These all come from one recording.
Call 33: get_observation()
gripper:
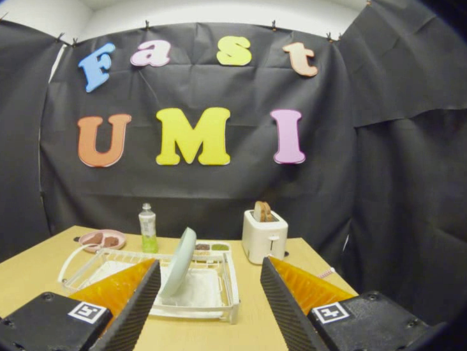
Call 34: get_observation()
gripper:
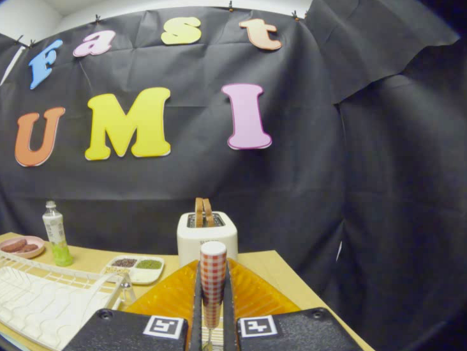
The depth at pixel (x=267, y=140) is 76.2cm.
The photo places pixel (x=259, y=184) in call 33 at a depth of 98.7cm.
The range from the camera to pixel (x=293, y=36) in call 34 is 79.1cm.
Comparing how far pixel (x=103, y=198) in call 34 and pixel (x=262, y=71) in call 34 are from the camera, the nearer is pixel (x=103, y=198) in call 34.
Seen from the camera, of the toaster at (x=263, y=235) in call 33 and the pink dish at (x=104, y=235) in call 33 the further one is the pink dish.
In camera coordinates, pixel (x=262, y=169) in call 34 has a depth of 76.1cm.
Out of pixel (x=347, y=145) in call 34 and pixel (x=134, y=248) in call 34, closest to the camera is pixel (x=134, y=248) in call 34.
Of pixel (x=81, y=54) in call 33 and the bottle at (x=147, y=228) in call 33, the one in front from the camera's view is the bottle at (x=147, y=228) in call 33.
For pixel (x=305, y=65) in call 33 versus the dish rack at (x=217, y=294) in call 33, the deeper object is pixel (x=305, y=65) in call 33.
